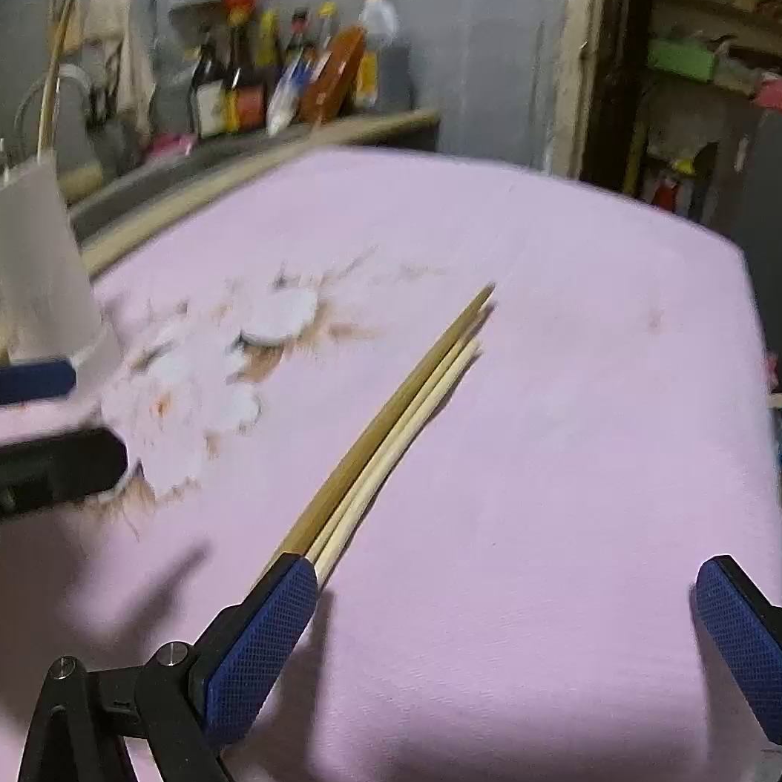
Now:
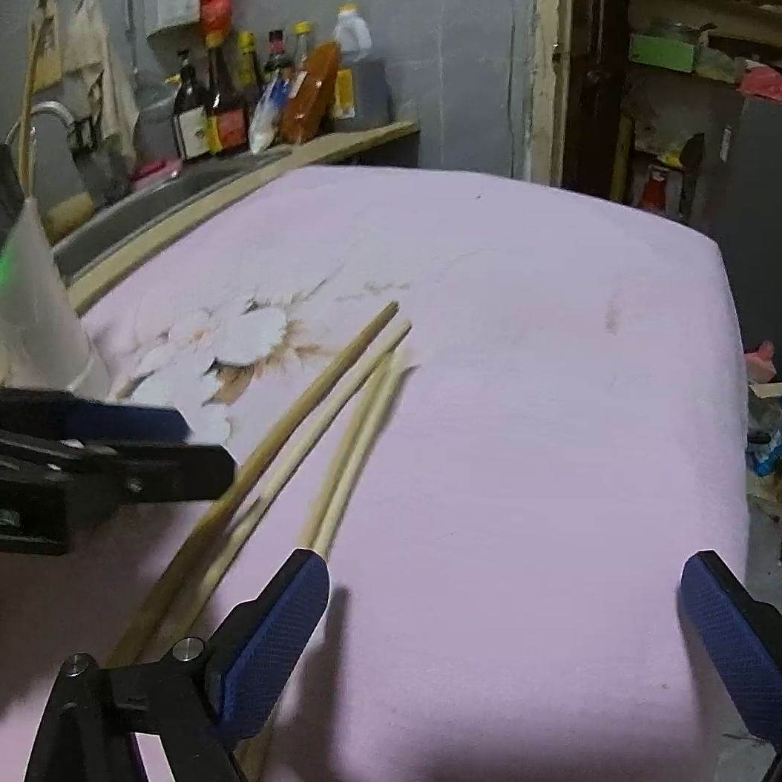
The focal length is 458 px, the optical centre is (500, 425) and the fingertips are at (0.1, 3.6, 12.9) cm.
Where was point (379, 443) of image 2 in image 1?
[420, 434]
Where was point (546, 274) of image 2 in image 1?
[583, 271]
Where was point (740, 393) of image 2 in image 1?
[765, 400]
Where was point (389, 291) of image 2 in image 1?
[425, 275]
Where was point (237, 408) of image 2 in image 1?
[264, 388]
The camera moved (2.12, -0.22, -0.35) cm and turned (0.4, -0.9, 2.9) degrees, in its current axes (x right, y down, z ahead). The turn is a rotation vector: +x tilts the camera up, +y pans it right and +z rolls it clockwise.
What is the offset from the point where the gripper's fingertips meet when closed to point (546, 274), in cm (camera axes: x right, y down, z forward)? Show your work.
Same point in image 1: (583, 271)
Lens distortion: too large to triangulate
Depth by eye ≈ 26.3 cm
Right of the camera ≈ 2.7 cm
Down from the camera ≈ -9.1 cm
Offset = (right, down, depth) − fingertips = (2.7, -9.1, 26.3) − (0.1, 3.6, 12.9) = (2.6, -12.7, 13.4) cm
Between the fingers? no
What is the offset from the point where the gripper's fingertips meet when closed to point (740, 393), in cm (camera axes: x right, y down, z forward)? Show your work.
Same point in image 1: (765, 400)
Lens distortion: too large to triangulate
Depth by eye ≈ 20.9 cm
Right of the camera ≈ 12.1 cm
Down from the camera ≈ -1.6 cm
Offset = (right, down, depth) − fingertips = (12.1, -1.6, 20.9) − (0.1, 3.6, 12.9) = (12.0, -5.2, 8.0) cm
Between the fingers? no
